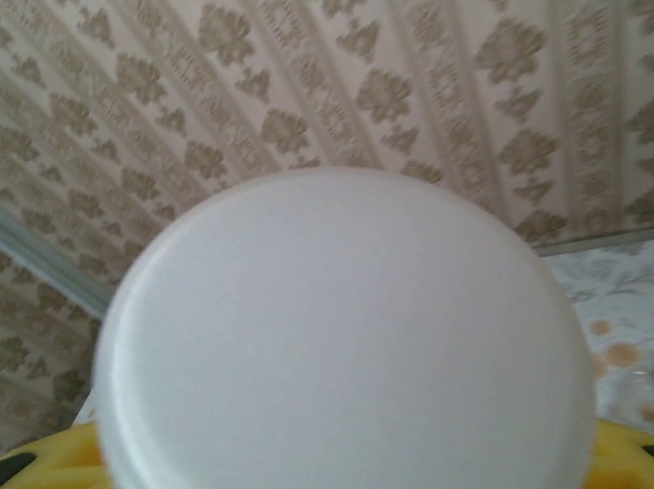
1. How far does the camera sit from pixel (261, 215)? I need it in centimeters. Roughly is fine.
6 centimeters
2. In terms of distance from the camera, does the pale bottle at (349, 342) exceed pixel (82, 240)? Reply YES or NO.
NO
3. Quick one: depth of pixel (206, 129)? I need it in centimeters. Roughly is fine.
57 centimeters
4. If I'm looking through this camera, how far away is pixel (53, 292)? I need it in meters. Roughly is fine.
0.89 meters
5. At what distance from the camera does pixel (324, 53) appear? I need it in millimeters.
468 millimeters
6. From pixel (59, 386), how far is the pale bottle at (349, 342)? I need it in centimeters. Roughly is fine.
103 centimeters
